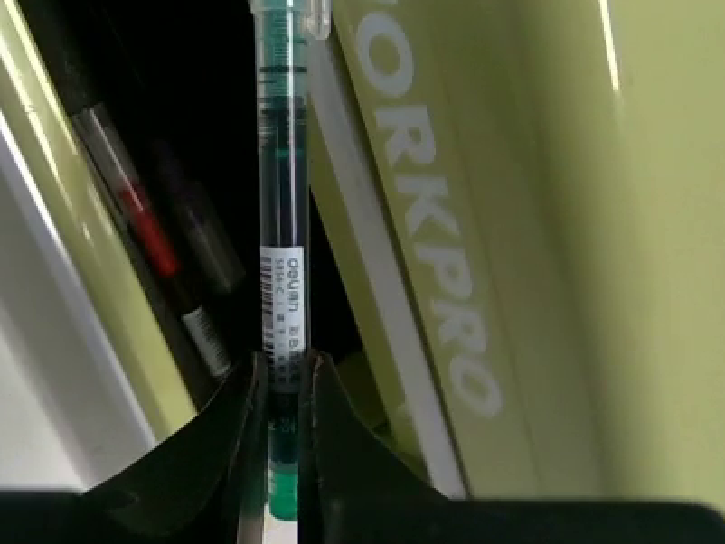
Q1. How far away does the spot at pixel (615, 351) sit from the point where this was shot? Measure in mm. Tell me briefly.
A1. The distance from the camera to the spot at pixel (615, 351) is 144 millimeters.

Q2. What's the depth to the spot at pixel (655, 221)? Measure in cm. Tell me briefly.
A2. The spot at pixel (655, 221) is at a depth of 13.4 centimeters.

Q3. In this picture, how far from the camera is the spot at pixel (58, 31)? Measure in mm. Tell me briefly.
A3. From the lens, the spot at pixel (58, 31) is about 229 millimeters away.

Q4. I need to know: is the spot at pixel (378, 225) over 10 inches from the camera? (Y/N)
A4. N

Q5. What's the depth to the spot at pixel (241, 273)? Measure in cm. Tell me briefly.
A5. Measured from the camera, the spot at pixel (241, 273) is 28.0 centimeters away.

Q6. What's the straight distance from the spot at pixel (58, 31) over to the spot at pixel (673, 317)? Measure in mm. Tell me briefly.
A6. Going straight from the spot at pixel (58, 31) to the spot at pixel (673, 317) covers 204 millimeters.

